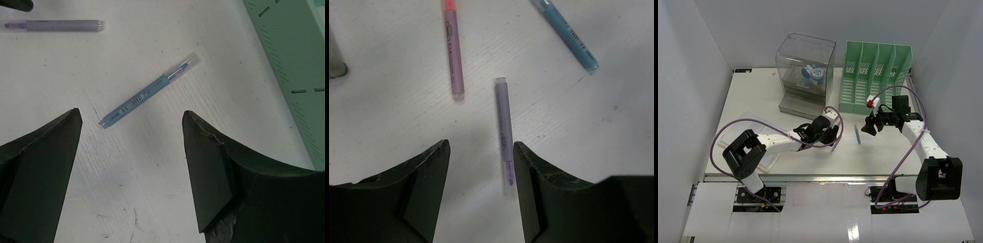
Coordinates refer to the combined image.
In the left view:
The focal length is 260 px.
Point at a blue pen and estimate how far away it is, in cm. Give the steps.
Position in the image: (148, 91)
Endpoints: (101, 125), (197, 56)
Size in the image = √((197 - 101)² + (125 - 56)²) = 118 px
True size ≈ 12.2 cm
Depth = focal length · true size / size in the image = 260 · 12.2 / 118 = 26.9 cm
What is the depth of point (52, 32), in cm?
27.8
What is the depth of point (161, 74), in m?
0.270
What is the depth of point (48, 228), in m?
0.102
